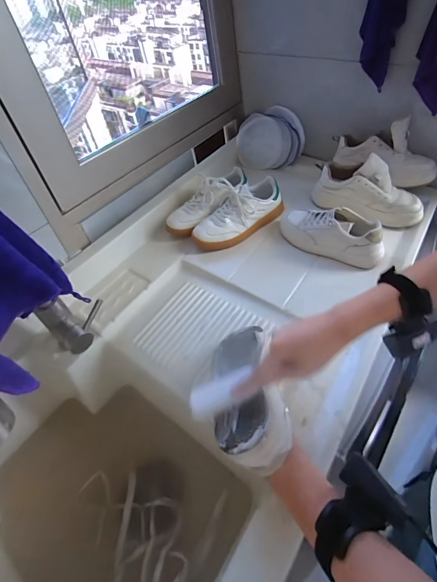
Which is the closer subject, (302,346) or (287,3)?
(302,346)

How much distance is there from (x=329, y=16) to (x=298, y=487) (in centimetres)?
100.3

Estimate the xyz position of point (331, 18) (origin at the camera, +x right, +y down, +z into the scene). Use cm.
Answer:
(30.2, -73.0, 73.8)

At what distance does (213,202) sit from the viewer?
788 millimetres

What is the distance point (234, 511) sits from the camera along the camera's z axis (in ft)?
2.091

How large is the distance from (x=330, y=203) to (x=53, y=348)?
66.6cm

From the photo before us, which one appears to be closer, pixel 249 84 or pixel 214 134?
pixel 249 84

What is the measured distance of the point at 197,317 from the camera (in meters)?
0.709

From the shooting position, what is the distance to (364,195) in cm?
72.8

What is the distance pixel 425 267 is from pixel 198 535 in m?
0.536

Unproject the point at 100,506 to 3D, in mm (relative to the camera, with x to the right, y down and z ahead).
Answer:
(-192, 338, 690)

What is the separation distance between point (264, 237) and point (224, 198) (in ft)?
0.443

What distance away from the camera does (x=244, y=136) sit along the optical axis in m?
0.943

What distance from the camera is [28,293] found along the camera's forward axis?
0.470 metres

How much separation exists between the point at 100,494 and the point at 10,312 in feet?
1.319

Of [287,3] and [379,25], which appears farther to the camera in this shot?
[287,3]

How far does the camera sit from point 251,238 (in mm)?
779

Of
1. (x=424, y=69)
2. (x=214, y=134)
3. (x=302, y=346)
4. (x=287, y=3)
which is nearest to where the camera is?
(x=302, y=346)

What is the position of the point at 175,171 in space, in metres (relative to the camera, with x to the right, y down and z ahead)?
(-0.131, -0.391, 1.013)

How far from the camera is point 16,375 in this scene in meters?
0.406

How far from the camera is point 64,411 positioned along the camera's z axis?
3.003ft

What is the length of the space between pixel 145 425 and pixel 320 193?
28.47 inches

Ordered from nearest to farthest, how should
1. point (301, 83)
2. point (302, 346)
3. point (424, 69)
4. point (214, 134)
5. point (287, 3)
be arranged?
point (302, 346), point (424, 69), point (287, 3), point (301, 83), point (214, 134)
